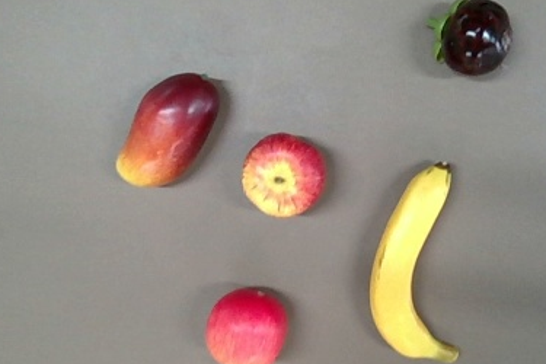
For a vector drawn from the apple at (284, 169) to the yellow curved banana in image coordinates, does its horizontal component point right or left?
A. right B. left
A. right
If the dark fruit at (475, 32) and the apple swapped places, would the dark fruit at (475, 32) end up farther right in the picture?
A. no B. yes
A. no
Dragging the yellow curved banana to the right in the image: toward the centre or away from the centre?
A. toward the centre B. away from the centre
B. away from the centre
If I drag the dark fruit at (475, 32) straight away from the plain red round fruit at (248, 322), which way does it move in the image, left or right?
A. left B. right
B. right
